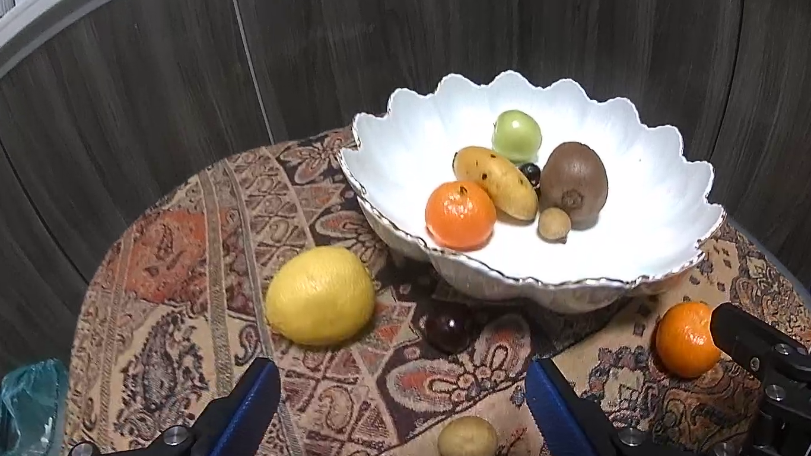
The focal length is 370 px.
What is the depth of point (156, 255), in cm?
28.4
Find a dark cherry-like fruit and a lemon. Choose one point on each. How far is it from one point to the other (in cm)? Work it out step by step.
Dark cherry-like fruit: pixel (450, 326), depth ≈ 19.3 cm
Lemon: pixel (321, 299), depth ≈ 18.4 cm
Gap across the image ≈ 6.9 cm
Depth gap = 19.3 − 18.4 = 0.9 cm
Distance = √(gap across the image² + depth gap²) = √(6.9² + 0.9²) = 7.0 cm
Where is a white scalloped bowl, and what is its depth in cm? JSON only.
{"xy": [654, 222], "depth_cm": 23.5}
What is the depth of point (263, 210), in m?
0.316
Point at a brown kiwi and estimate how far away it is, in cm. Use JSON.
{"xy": [572, 176], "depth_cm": 22.8}
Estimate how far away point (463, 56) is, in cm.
52.7
